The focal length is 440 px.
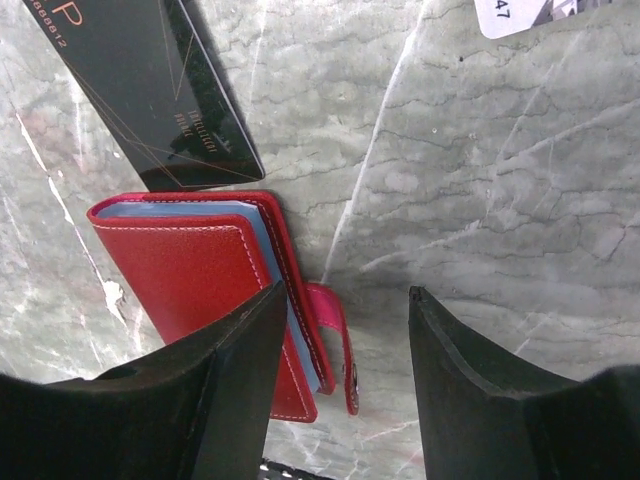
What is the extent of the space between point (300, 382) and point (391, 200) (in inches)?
3.43

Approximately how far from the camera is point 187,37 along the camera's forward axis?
12.8cm

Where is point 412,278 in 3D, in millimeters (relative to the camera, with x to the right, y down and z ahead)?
(33, 13, 150)

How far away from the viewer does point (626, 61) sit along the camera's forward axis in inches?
3.56

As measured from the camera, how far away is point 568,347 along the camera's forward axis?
5.54 inches

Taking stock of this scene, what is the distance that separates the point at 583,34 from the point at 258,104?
0.089m

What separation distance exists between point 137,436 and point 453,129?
10.0 centimetres

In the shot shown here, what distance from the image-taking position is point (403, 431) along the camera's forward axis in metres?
0.206

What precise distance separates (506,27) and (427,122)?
3.1 cm

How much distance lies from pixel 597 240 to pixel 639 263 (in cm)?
1.4

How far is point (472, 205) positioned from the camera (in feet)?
0.411

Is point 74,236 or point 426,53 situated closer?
point 426,53

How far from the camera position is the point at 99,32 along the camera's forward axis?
5.39 inches

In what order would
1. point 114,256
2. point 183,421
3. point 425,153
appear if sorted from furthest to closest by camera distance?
point 114,256 > point 425,153 > point 183,421

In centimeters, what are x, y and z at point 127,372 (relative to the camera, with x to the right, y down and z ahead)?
(-3.2, 2.2, 7.7)

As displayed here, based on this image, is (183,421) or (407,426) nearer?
(183,421)

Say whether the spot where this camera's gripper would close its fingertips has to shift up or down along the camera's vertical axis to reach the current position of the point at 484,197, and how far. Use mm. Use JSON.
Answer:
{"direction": "up", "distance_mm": 30}

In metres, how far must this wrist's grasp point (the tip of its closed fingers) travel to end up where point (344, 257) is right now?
0.014

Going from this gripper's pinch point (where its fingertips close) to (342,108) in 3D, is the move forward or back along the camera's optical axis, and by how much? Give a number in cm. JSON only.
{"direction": "back", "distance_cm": 2.5}

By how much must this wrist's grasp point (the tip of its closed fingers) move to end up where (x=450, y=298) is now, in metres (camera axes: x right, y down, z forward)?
(0.037, 0.002, -0.001)

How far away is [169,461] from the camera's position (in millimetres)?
64

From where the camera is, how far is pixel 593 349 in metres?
0.137

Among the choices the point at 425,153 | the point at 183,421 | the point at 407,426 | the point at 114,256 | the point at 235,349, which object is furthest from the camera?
the point at 407,426

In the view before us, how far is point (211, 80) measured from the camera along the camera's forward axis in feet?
0.436

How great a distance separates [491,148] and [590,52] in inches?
1.24

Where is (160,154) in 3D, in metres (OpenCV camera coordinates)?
(-0.056, -0.030, 0.160)
